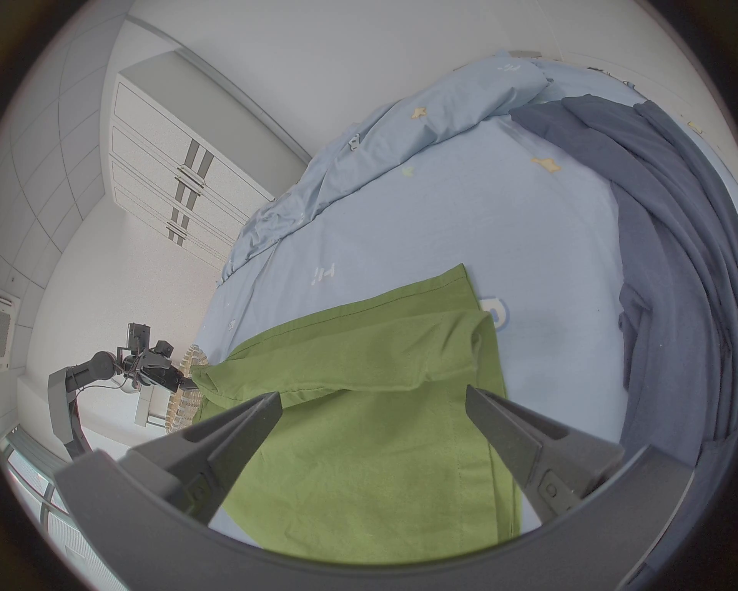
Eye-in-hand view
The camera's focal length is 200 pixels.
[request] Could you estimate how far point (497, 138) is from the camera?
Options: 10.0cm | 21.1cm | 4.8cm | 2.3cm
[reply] 21.1cm
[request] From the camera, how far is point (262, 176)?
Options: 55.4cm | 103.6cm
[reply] 103.6cm
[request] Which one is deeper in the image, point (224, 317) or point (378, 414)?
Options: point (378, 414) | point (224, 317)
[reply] point (224, 317)
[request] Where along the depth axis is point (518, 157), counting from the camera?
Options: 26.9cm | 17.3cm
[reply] 17.3cm
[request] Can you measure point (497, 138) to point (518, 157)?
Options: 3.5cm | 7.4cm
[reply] 7.4cm
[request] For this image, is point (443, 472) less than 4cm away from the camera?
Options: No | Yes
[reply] No
